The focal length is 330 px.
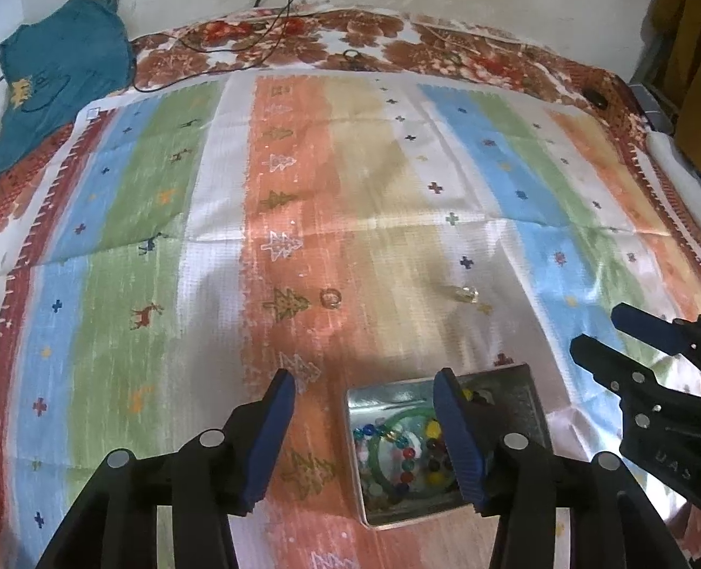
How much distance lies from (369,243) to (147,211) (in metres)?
0.264

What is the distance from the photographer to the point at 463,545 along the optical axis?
18.7 centimetres

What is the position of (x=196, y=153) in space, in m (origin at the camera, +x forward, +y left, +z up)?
(0.393, 0.211, 0.180)

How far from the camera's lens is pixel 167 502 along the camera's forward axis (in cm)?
6.2

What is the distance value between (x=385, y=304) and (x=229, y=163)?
26.8cm

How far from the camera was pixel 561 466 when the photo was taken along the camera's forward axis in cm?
6.3

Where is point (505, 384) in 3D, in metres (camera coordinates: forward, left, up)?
(0.230, -0.120, -0.077)

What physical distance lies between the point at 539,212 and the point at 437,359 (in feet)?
0.910

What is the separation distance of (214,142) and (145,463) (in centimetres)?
43.9

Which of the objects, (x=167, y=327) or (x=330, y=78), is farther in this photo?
(x=330, y=78)

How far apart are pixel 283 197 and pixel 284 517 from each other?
1.046ft

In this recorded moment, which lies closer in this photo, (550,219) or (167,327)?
(167,327)

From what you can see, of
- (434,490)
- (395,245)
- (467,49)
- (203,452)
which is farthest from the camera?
(467,49)

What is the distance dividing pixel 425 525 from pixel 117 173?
21.61 inches

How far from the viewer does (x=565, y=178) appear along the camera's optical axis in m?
0.469

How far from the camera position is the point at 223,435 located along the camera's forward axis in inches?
3.15

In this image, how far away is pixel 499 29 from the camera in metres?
0.718

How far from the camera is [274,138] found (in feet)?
1.381

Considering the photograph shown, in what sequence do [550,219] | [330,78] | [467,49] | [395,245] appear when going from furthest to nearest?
[467,49] > [330,78] > [550,219] > [395,245]

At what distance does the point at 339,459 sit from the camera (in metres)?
0.227

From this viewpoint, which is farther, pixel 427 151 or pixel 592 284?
pixel 427 151

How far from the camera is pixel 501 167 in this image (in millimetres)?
446

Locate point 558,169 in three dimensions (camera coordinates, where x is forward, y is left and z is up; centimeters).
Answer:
(48.2, -36.7, 20.9)
